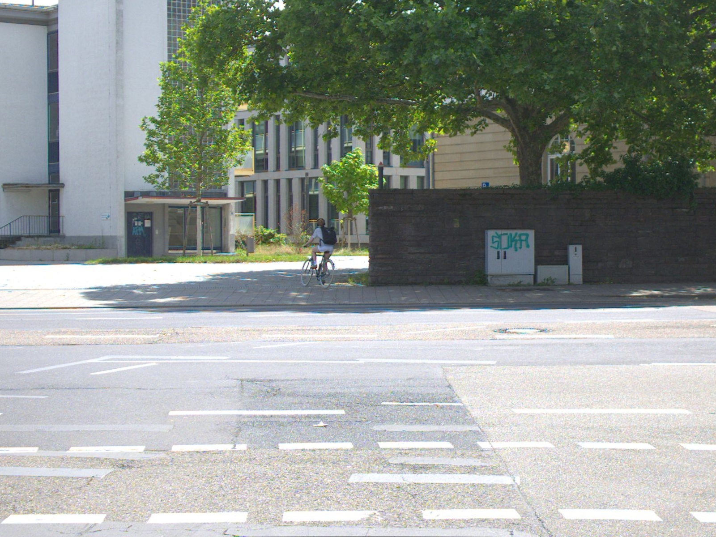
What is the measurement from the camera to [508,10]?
33.2 m

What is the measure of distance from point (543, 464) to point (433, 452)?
827 millimetres

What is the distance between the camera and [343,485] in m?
9.00

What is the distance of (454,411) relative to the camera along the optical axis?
40.8ft

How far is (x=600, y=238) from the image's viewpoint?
37.6 meters

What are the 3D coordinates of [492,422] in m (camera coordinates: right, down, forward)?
(1.04, 1.19, 11.89)

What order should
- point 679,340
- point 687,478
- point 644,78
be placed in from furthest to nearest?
point 644,78 > point 679,340 > point 687,478

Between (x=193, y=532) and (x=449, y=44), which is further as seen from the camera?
(x=449, y=44)

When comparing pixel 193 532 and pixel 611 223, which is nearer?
pixel 193 532

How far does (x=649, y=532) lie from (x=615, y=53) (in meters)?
24.7

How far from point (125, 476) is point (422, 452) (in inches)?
80.9

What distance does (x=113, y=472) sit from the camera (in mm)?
9478

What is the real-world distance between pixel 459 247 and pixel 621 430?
25.8 metres

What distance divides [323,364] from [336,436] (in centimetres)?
562

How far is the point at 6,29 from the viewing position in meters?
69.2

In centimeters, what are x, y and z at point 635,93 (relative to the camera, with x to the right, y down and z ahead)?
(569, -357, 3145)

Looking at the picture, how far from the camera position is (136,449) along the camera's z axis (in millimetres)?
10484

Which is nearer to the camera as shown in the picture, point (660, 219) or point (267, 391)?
point (267, 391)

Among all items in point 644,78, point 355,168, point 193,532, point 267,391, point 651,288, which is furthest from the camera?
point 355,168

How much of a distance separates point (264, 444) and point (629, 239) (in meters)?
28.1

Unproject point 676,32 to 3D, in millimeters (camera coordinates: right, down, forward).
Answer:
(6625, -4868, 31915)

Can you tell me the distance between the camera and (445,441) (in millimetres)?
10831

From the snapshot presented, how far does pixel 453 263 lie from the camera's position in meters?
37.2
